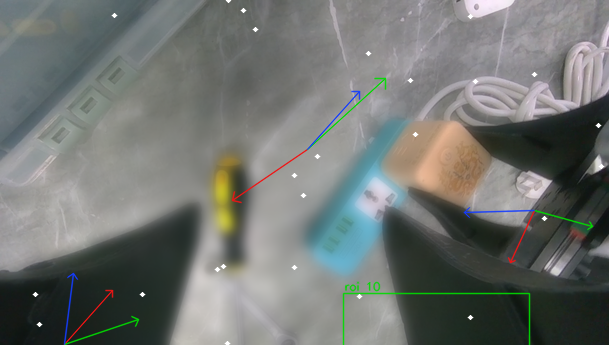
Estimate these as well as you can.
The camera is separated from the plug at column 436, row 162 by 23.1 centimeters.
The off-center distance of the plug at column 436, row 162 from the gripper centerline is 10.5 centimeters to the right.
